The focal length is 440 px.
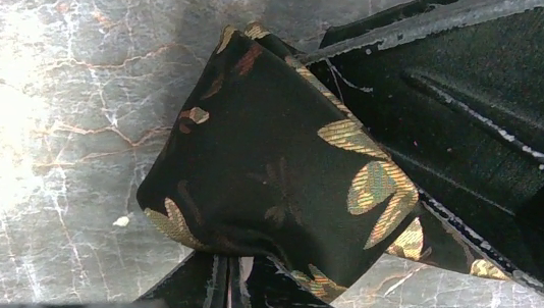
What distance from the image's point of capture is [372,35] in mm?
107

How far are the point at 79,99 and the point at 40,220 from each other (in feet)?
0.131

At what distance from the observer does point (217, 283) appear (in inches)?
3.46

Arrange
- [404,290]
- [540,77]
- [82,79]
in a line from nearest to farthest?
[540,77] < [82,79] < [404,290]

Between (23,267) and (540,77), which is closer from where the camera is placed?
(540,77)

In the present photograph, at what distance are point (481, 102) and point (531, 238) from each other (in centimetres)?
3.1

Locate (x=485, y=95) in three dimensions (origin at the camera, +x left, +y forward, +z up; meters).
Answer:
(-0.045, 0.098, 0.012)

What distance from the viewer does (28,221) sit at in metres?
0.129

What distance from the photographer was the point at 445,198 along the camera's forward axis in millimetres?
106

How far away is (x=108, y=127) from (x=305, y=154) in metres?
0.066

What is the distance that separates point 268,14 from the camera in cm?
14.1

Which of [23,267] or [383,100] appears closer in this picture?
[383,100]

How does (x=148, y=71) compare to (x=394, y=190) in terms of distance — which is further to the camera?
(x=148, y=71)

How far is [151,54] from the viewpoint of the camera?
0.131 metres

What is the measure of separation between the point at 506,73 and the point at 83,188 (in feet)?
0.382

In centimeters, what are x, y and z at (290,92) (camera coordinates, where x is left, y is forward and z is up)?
(-0.4, 10.2, 1.4)

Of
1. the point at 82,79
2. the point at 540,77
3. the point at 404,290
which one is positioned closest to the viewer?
the point at 540,77

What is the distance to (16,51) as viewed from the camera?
4.68 inches

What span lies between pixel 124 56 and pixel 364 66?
0.069 m

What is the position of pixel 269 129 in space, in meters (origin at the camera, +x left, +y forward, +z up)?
(0.001, 0.103, 0.006)

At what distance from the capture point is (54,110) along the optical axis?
0.125 meters

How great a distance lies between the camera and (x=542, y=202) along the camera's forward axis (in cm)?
9.8

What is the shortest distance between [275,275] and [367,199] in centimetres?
2.7
